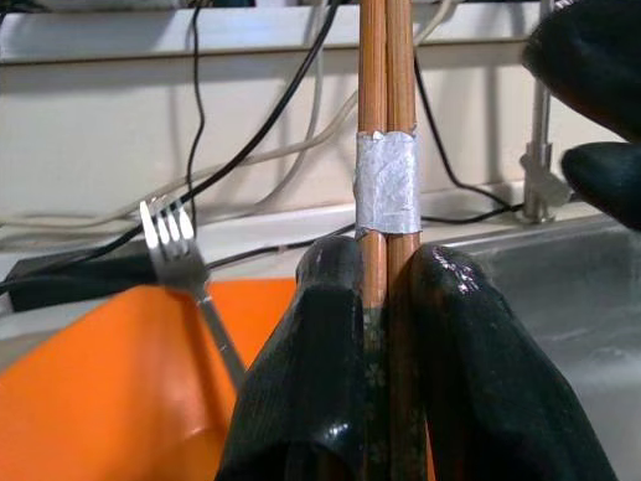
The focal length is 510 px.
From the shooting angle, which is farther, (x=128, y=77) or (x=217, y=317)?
(x=128, y=77)

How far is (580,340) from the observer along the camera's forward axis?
0.56 meters

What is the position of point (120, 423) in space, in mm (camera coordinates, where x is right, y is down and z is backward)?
(-89, 81, -230)

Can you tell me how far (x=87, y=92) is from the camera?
46.9 cm

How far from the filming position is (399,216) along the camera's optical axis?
10.6 centimetres

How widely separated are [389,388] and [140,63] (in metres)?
0.47

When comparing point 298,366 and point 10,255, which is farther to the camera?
point 10,255

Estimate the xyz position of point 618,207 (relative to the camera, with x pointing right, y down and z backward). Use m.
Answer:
(0.098, -0.011, -0.159)

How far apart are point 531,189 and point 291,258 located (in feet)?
0.89

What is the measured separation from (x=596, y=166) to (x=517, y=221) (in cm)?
43.4

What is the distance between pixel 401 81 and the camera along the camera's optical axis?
118mm

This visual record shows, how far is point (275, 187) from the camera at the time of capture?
542mm

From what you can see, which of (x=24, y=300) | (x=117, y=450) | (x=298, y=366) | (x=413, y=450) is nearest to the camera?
(x=298, y=366)

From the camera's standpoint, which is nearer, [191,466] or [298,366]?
[298,366]

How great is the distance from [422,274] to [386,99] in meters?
0.05

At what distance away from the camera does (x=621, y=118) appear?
92 millimetres

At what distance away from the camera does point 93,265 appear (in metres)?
0.45

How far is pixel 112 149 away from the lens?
0.48 meters

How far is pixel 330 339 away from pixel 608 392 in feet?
1.98

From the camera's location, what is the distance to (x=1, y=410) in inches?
7.77

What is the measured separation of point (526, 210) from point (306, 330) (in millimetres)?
552

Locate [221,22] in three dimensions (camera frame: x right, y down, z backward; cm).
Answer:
(-9.1, -20.0, -45.5)

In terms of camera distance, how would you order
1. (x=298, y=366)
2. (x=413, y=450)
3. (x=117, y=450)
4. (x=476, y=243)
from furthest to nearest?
1. (x=476, y=243)
2. (x=117, y=450)
3. (x=413, y=450)
4. (x=298, y=366)
